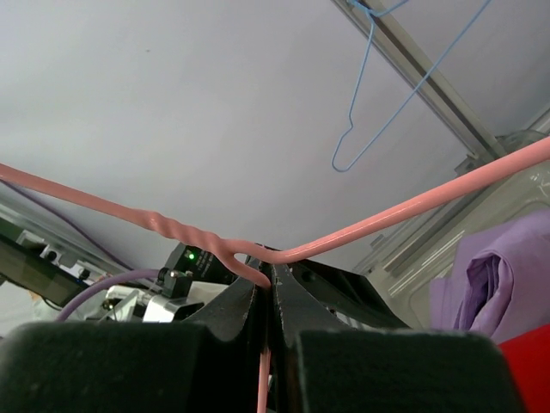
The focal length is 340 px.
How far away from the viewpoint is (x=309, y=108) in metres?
0.652

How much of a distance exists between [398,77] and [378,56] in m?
0.057

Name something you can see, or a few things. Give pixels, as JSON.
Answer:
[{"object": "bare blue hanger", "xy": [351, 126]}, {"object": "pink hanger", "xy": [387, 219]}]

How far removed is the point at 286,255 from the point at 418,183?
0.695m

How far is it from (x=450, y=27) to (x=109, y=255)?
2.792ft

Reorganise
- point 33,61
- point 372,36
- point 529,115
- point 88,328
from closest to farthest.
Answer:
1. point 88,328
2. point 372,36
3. point 33,61
4. point 529,115

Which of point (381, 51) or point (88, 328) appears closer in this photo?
point (88, 328)

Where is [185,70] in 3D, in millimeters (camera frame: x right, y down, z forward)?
(-163, -253, 609)

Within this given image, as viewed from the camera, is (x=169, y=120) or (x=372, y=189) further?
(x=372, y=189)

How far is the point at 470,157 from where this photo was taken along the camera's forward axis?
629 mm

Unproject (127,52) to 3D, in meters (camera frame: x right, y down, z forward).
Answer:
(-0.261, -0.277, 0.590)

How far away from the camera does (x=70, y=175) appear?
2.274ft

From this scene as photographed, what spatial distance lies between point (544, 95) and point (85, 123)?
0.920 m

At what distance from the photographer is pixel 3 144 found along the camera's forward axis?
653mm

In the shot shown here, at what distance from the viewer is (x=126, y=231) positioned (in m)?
0.767

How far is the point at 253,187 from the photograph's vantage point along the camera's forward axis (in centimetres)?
72.7

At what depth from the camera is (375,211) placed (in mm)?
773

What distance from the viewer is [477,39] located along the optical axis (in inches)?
24.33
